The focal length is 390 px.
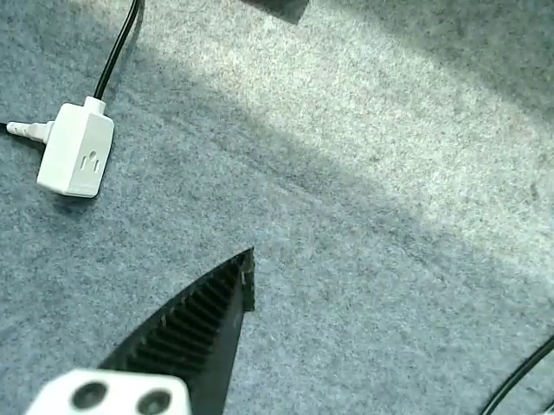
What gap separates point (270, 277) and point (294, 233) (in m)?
0.030

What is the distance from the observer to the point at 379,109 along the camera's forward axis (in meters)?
0.236

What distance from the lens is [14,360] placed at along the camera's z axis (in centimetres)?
23.8

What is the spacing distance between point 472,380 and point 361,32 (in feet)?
0.726

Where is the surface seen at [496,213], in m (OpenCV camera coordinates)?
(0.132, 0.003, 0.237)

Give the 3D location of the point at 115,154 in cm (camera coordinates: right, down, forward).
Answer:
(-9.7, -3.3, 23.7)

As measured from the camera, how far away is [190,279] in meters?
0.237

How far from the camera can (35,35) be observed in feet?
0.774

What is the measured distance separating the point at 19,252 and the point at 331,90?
0.700 ft

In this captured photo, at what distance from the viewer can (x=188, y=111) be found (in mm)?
236

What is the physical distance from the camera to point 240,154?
0.236 m

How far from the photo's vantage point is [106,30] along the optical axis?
0.773ft

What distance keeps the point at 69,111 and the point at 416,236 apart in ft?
0.686

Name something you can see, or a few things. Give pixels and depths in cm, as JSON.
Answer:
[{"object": "white socket", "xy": [76, 150], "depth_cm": 20.9}]

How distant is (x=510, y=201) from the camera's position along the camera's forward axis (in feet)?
0.776
